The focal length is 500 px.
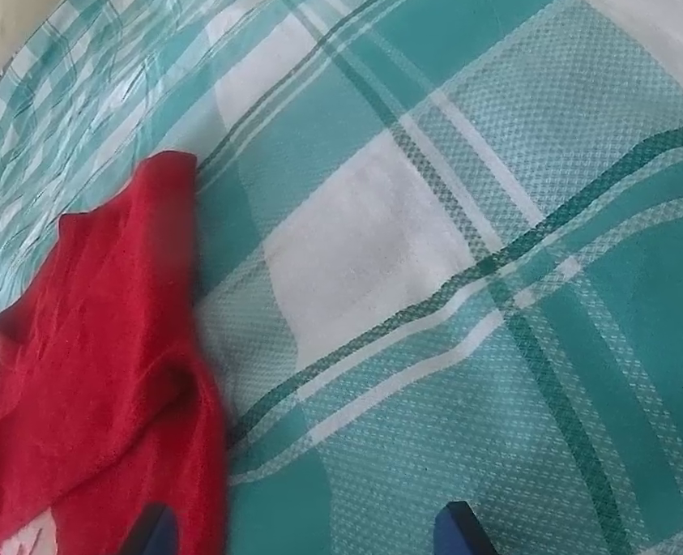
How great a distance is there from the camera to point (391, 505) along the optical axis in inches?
4.90

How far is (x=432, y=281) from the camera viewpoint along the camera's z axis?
0.512ft

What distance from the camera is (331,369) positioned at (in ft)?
0.535

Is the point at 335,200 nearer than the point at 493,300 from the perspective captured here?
No

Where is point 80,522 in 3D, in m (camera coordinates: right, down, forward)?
(-0.127, 0.114, 0.196)

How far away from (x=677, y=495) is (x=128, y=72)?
0.788m

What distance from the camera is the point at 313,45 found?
0.261m

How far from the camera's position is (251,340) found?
195 millimetres

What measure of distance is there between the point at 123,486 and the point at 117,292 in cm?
10.7

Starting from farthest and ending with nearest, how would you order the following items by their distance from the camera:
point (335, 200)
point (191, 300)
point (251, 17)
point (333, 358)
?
point (251, 17)
point (191, 300)
point (335, 200)
point (333, 358)

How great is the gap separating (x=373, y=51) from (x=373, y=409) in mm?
166

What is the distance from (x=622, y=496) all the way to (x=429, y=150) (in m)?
0.131

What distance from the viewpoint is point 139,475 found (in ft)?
0.604

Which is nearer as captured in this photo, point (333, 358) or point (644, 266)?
point (644, 266)

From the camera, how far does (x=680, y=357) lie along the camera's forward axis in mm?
98

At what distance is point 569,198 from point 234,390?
0.138 metres

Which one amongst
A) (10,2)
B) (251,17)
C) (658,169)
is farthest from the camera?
(10,2)

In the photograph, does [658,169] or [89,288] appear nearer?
[658,169]

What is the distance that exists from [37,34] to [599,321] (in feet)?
4.911

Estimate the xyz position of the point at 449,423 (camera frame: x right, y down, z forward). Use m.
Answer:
(0.029, 0.038, 0.128)

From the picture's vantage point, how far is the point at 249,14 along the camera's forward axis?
37.8 centimetres

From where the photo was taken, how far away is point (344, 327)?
16.9 cm

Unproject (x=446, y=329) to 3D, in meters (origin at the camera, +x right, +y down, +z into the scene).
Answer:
(0.031, 0.015, 0.144)
